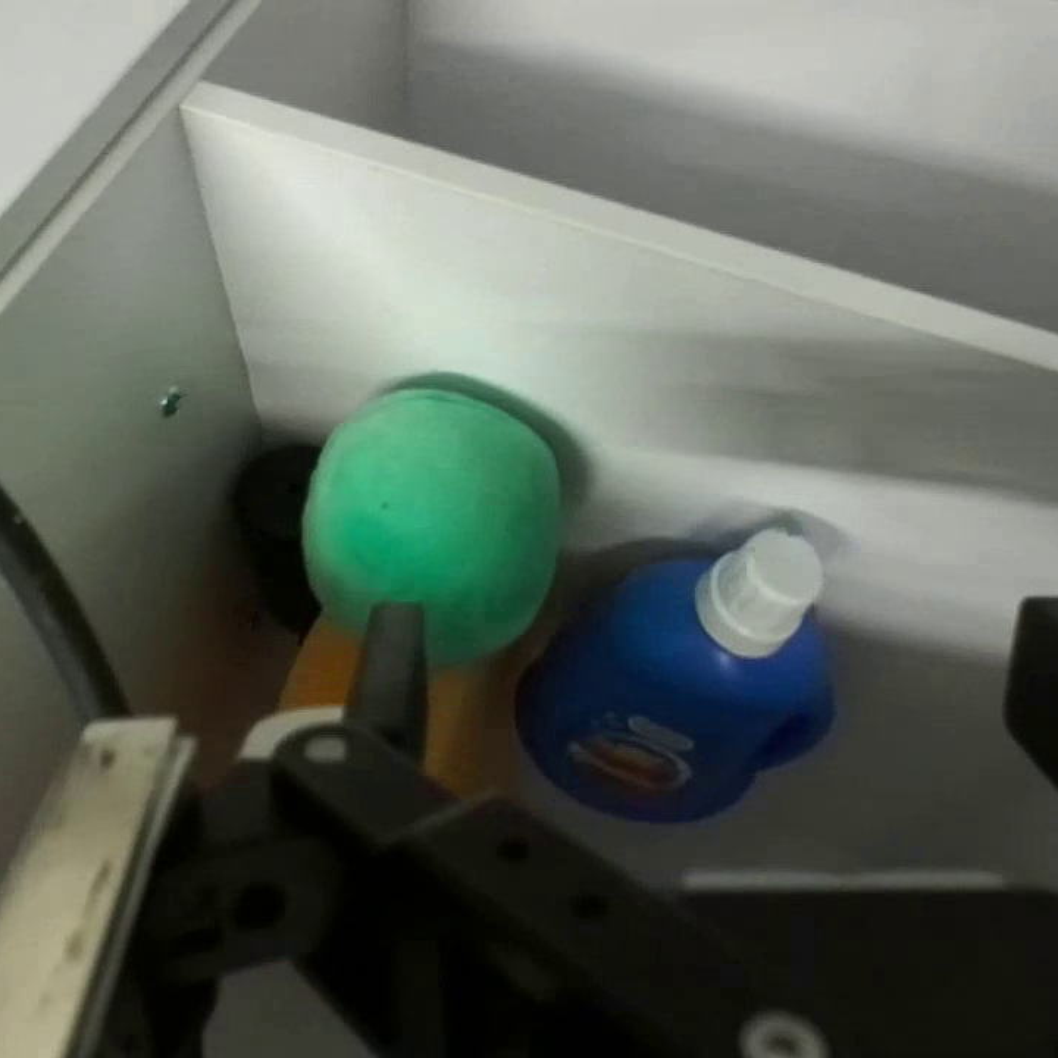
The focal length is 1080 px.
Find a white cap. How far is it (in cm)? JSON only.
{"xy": [761, 589], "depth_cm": 24.2}
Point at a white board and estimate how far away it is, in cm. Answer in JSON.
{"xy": [769, 278], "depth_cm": 20.4}
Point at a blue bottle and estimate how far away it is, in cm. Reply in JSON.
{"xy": [657, 661], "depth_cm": 27.1}
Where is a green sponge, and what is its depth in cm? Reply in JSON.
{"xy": [434, 513], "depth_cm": 23.6}
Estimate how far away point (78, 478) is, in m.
0.232
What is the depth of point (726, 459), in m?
0.250
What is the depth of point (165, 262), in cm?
23.7
